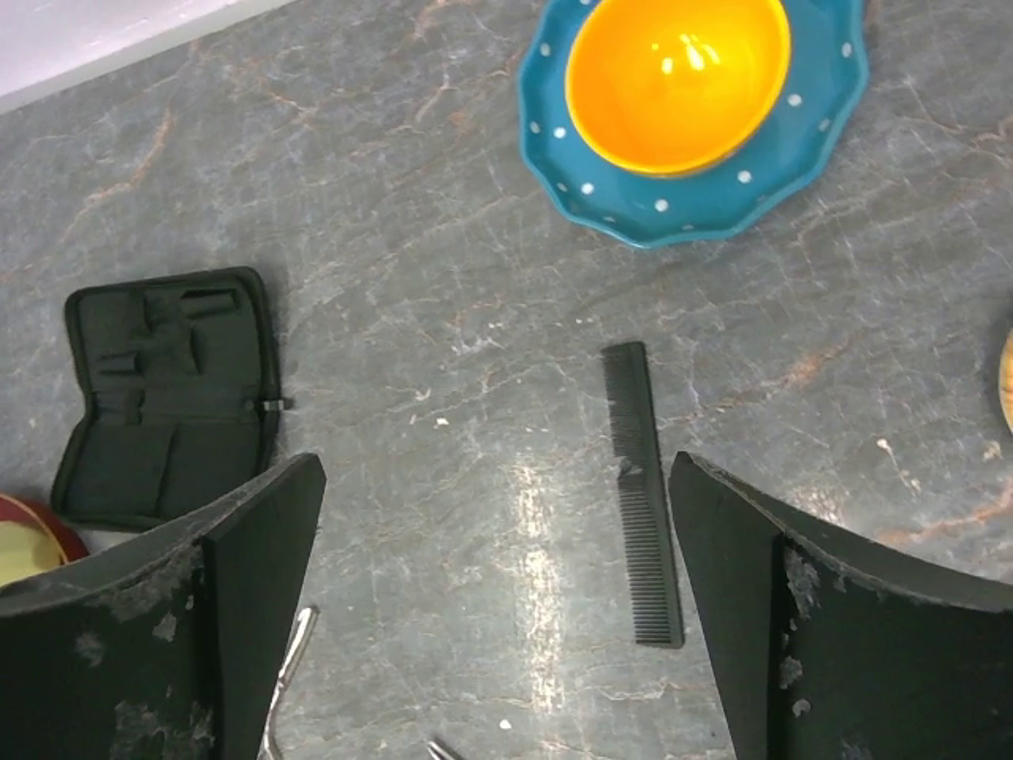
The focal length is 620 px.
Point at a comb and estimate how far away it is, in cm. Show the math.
Location: (627, 379)
Endpoints: (624, 344), (661, 646)
Size in pixels = sqrt((661 - 624)**2 + (646 - 344)**2) = 304 px
Actual size ~ 18.3 cm
Depth = focal length * actual size / size in pixels = 620 * 18.3 / 304 = 37.3 cm
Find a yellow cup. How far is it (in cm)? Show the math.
Location: (673, 79)
Endpoints: (565, 87), (781, 87)
Size in pixels = 781 - 565 = 216 px
Actual size ~ 10.9 cm
Depth = focal length * actual size / size in pixels = 620 * 10.9 / 216 = 31.3 cm
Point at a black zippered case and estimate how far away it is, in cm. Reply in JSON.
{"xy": [174, 352], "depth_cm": 51.1}
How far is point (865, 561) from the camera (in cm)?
8.3
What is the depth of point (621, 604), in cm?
37.9
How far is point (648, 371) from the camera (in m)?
0.379
